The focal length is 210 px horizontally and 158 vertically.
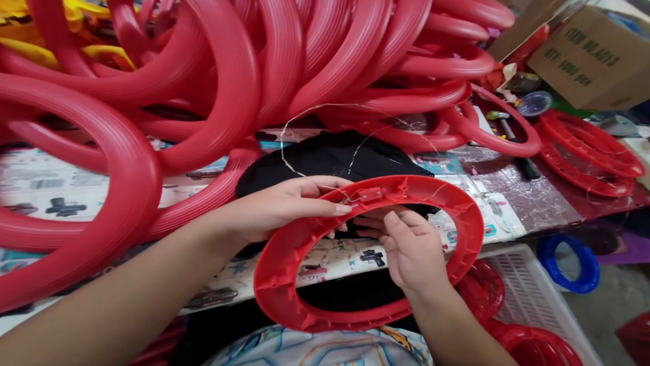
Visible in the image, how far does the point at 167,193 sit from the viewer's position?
0.972ft

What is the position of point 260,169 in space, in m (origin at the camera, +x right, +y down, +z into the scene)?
(-0.086, -0.023, 0.308)

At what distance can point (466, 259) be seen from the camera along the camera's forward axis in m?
0.265

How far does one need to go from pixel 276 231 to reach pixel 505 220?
0.377 m

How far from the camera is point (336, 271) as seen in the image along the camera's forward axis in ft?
0.828

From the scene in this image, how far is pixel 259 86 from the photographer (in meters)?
0.255

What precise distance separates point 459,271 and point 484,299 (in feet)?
2.040

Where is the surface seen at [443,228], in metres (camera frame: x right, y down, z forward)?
(0.185, 0.095, 0.297)

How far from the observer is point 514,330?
1.942 ft

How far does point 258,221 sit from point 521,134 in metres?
0.573

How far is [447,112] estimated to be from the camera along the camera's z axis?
36.7 centimetres

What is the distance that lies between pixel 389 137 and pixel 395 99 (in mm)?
72

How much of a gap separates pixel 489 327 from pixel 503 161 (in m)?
0.789

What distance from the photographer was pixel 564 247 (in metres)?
0.861

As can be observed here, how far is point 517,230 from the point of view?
1.017 feet

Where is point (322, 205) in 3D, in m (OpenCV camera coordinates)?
(-0.001, 0.025, 0.181)

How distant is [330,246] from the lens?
0.267m
